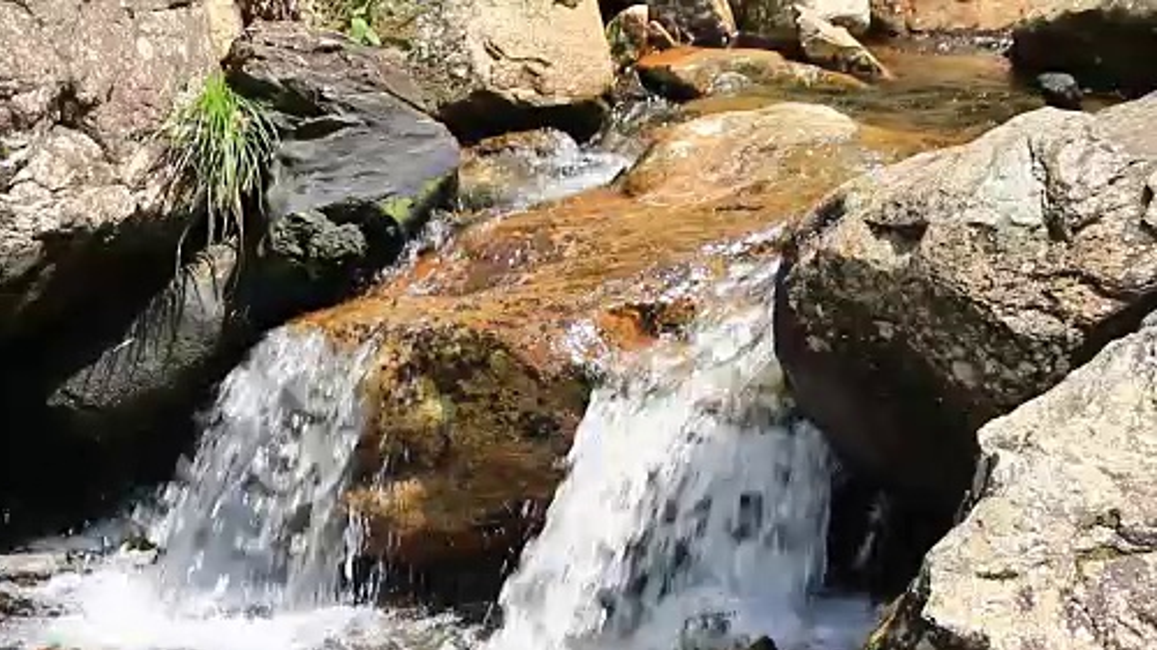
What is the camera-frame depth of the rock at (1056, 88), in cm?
972.7
